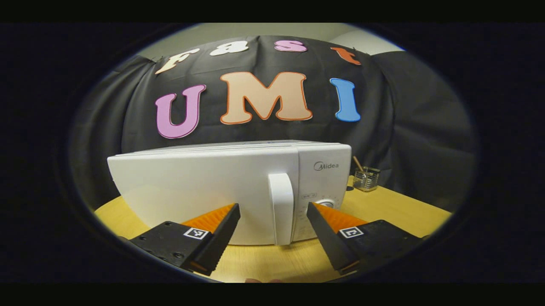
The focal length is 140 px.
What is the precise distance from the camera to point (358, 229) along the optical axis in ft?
0.22

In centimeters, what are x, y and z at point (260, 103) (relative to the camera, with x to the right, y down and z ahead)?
(-4.8, -22.3, 48.5)

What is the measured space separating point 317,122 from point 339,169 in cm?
43.2

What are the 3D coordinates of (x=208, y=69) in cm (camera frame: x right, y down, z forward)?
(-29.1, -44.2, 45.1)

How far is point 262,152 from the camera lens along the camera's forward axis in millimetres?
139

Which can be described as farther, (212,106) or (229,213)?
(212,106)

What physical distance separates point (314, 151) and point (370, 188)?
1.474 ft

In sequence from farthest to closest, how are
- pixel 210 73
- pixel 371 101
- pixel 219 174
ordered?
1. pixel 371 101
2. pixel 210 73
3. pixel 219 174

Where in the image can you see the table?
(382, 208)

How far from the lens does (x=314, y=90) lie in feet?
1.72

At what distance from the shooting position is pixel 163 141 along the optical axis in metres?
0.47

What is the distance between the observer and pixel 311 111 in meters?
0.53

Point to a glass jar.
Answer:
(365, 178)

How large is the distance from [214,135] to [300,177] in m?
0.43

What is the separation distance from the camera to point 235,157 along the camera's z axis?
0.446 feet

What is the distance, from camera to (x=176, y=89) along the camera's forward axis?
447mm

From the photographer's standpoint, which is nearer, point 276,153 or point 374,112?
point 276,153

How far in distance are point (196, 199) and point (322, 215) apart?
0.479ft

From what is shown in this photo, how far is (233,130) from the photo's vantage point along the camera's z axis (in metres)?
0.49
